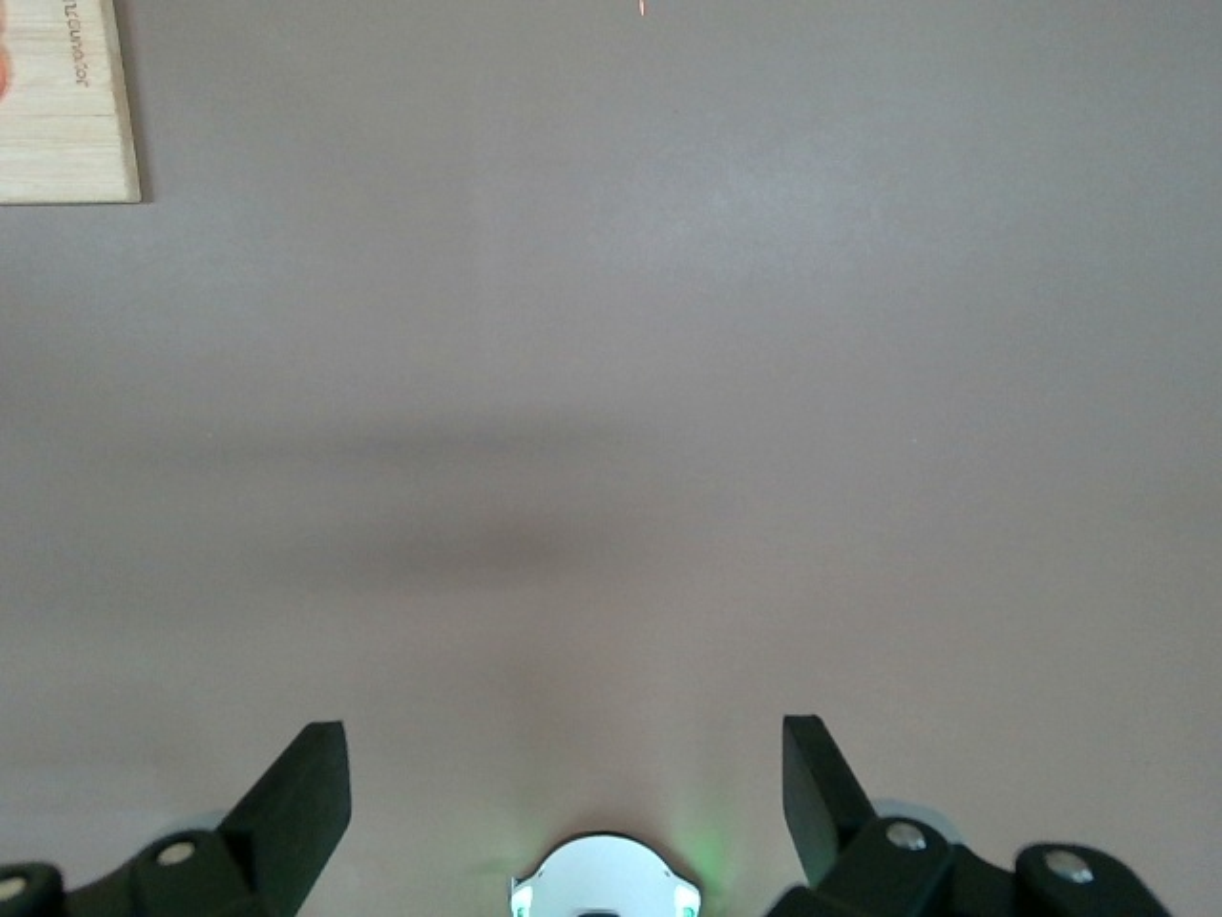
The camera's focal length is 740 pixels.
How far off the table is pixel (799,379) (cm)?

0.0 cm

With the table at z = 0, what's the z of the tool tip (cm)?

47.8 cm

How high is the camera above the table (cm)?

62.4 cm

